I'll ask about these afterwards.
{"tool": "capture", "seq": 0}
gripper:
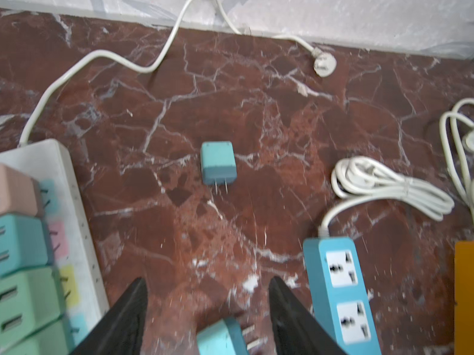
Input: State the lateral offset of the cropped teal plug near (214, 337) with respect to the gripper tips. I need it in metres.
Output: 0.006 to the right
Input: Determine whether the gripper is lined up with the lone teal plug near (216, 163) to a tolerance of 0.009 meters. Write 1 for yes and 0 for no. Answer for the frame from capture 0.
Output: 0
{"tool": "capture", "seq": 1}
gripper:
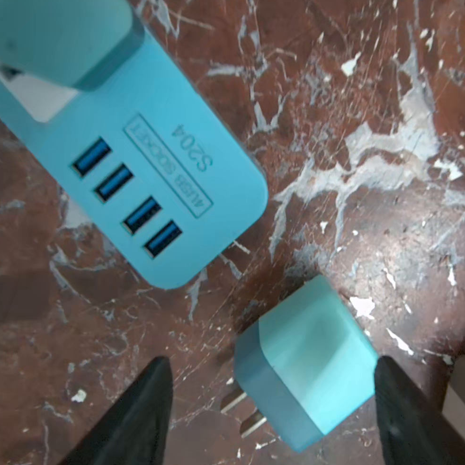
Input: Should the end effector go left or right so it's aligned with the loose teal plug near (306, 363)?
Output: right
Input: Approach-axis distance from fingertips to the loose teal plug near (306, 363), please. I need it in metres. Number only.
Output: 0.015
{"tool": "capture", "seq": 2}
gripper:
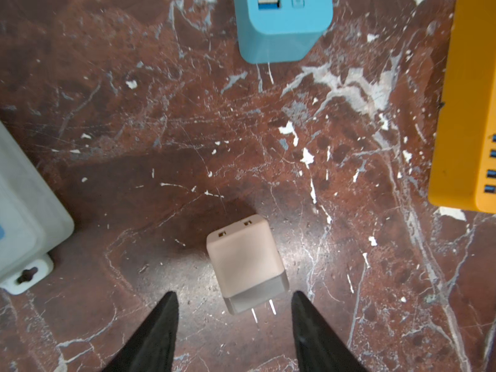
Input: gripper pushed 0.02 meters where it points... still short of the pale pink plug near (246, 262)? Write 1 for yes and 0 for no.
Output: 1
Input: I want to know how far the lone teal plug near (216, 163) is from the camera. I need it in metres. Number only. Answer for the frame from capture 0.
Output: 0.251
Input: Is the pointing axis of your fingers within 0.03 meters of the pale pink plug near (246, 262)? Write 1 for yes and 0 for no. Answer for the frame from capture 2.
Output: 1
